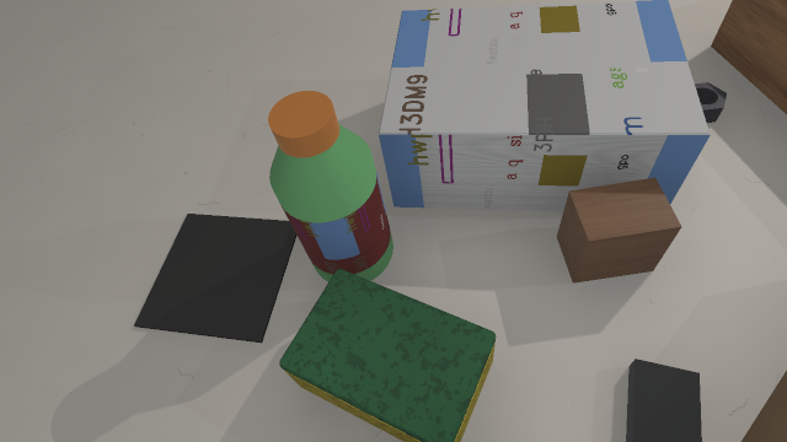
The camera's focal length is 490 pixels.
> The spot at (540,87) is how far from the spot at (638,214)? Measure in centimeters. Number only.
9
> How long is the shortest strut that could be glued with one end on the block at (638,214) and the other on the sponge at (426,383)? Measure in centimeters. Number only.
7
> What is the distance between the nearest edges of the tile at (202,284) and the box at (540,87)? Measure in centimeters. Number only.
6
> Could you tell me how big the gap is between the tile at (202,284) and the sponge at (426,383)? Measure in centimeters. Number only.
3
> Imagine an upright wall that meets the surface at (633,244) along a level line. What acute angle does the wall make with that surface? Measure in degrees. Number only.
0
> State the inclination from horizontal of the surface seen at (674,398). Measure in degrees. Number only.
0
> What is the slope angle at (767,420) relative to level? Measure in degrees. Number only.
80
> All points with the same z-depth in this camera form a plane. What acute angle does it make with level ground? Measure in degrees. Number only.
35
